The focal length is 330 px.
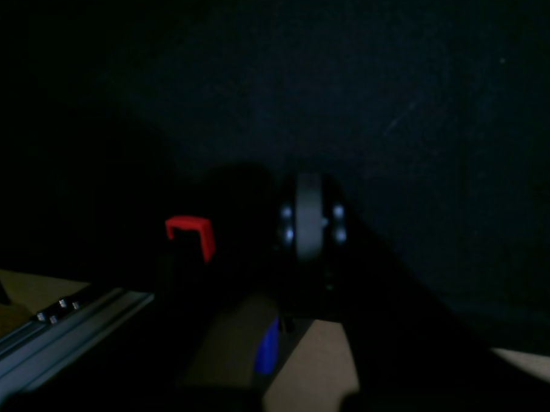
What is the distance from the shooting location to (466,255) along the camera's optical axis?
0.417 ft

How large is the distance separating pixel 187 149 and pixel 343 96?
91 millimetres

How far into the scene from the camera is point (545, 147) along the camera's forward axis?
4.00 inches

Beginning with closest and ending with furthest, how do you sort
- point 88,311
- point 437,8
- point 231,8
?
point 437,8 < point 231,8 < point 88,311

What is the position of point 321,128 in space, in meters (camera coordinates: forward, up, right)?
(0.140, 0.033, 0.020)

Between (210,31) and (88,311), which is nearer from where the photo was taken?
(210,31)

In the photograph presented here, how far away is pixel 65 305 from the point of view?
0.482 m

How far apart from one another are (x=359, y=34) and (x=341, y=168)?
52mm

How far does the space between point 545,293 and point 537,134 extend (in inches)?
2.47

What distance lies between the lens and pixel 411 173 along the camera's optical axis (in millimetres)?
127

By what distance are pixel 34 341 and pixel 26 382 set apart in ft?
0.161

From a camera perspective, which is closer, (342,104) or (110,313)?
(342,104)

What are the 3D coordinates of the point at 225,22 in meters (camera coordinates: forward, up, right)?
(0.146, 0.079, -0.021)

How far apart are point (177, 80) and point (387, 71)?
104 millimetres

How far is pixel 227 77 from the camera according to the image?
6.09 inches

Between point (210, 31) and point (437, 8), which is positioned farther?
point (210, 31)

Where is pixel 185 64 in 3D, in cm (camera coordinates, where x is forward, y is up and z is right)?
(16.5, 6.8, -4.2)

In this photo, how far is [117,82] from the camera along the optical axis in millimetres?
192

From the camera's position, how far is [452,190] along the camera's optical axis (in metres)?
0.121

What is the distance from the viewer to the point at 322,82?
0.435ft

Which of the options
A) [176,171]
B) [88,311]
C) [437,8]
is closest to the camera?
[437,8]

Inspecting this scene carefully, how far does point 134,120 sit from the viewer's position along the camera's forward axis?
196 mm

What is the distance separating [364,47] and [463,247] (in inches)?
3.43
